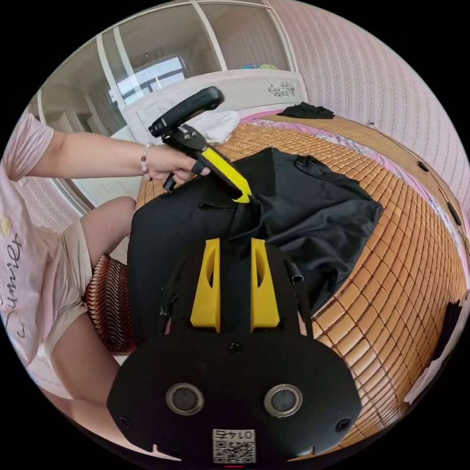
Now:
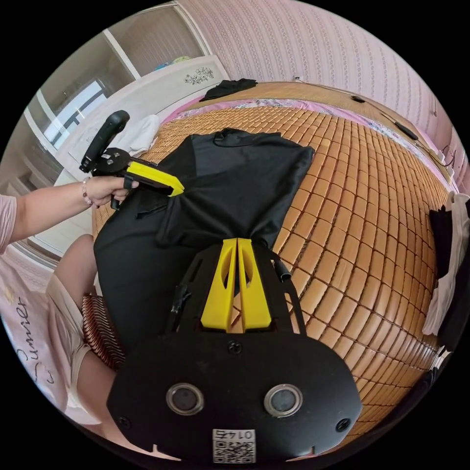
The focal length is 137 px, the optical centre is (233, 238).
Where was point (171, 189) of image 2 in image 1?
moved
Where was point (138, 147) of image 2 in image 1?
[213, 136]
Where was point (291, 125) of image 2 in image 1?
[372, 179]
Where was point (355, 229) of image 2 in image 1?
[400, 304]
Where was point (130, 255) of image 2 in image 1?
[183, 245]
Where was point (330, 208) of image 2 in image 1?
[391, 280]
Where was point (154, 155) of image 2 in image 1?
[228, 152]
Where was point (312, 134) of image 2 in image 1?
[388, 198]
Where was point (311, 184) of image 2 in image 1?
[382, 251]
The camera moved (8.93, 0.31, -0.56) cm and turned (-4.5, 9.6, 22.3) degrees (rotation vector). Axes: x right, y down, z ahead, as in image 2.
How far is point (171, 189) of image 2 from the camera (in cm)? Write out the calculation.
In image 1: it moved, so can't triangulate
Depth by eye ~ 23.9 cm
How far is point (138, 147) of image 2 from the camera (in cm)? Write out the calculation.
In image 1: (213, 136)
Lens distortion: too large to triangulate
Depth by eye ~ 44.7 cm
